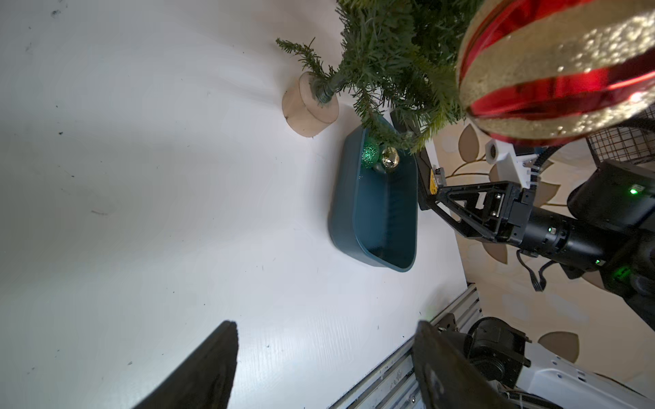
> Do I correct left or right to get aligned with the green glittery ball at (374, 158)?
right
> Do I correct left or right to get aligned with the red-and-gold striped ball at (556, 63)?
right
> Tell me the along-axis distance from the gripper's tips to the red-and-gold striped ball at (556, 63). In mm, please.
48 mm
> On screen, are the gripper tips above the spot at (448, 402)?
yes
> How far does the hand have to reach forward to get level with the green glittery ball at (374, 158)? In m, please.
0.358 m
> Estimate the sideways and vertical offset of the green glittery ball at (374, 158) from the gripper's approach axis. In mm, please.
90 mm right and 34 mm down
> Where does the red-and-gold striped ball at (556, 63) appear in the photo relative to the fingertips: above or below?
above
